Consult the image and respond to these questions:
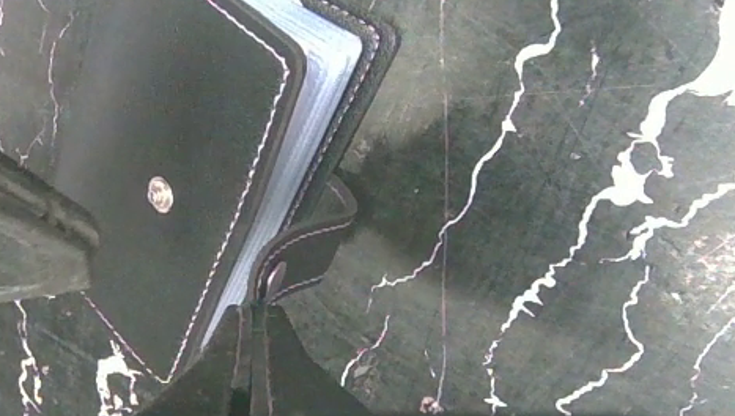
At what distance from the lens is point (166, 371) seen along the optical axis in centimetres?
17.5

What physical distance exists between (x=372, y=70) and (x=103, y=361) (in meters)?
0.152

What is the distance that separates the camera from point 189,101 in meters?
0.147

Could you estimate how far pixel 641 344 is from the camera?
0.571ft

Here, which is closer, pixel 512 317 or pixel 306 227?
pixel 306 227

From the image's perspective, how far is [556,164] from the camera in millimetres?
166

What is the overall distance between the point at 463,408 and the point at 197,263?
0.290 ft

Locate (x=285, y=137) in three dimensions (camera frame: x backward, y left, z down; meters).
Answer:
(-0.139, 0.017, -0.014)

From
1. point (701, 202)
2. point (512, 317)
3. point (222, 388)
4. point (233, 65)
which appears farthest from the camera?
point (512, 317)

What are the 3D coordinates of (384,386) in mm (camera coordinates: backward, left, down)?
(-202, -4, 53)

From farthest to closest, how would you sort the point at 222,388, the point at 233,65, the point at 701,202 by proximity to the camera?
the point at 701,202 > the point at 233,65 > the point at 222,388

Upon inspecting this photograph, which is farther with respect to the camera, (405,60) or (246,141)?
(405,60)

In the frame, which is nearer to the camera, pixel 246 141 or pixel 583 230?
pixel 246 141

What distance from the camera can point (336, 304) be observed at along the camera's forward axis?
19.8 centimetres

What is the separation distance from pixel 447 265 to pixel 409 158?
30mm

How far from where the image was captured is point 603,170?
0.163m

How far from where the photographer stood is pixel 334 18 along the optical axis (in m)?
0.165

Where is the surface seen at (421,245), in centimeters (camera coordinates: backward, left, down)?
(-18.3, -1.3, 1.0)

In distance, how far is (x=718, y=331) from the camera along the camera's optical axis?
0.549 feet

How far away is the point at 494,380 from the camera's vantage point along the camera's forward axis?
19.0 centimetres

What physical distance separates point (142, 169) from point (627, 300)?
0.120 m

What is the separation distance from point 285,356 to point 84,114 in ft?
0.332

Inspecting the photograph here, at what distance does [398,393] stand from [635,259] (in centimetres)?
7.5
